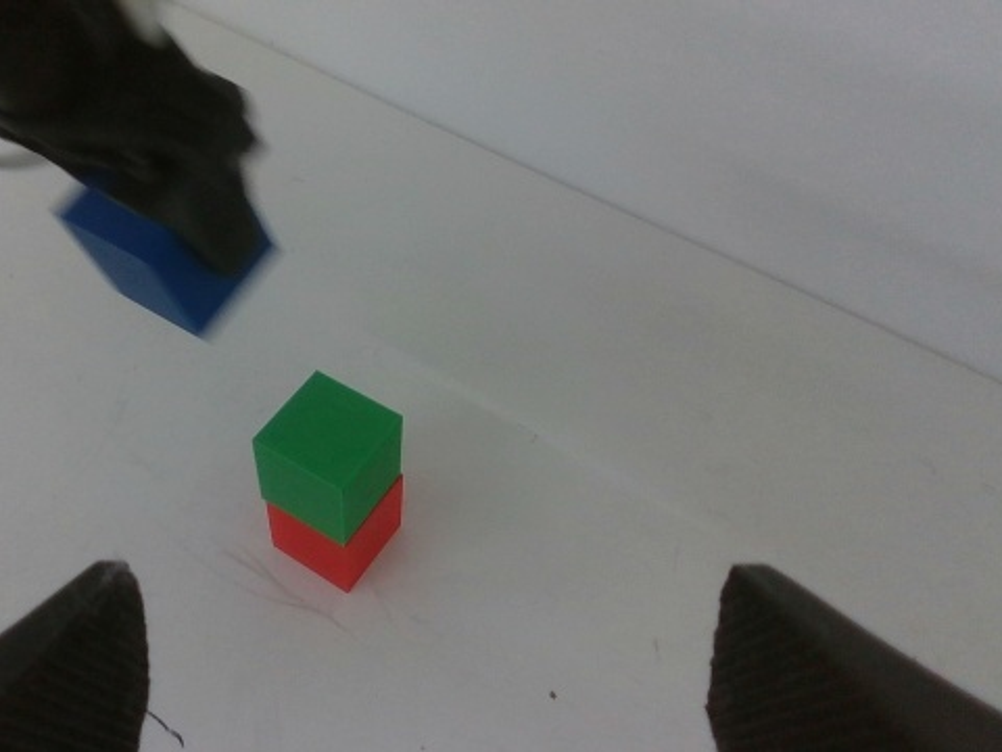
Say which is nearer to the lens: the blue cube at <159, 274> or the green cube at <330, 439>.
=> That would be the blue cube.
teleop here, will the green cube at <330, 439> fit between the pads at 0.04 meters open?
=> No
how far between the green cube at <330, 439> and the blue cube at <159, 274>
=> The distance is about 13.3 centimeters.
